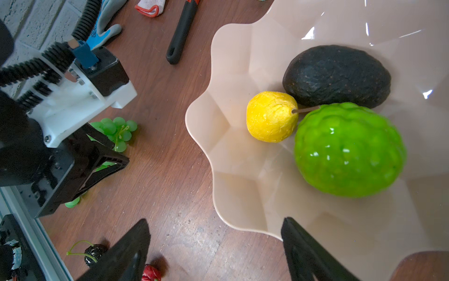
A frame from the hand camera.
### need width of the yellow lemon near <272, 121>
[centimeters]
5.1 cm

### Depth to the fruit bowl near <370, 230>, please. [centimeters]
12.5 cm

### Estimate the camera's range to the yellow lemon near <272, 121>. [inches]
5.9 in

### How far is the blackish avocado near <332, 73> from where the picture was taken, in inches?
5.4 in

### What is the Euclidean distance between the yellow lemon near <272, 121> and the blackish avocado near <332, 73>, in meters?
0.063 m

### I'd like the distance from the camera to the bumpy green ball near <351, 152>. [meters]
0.109 m

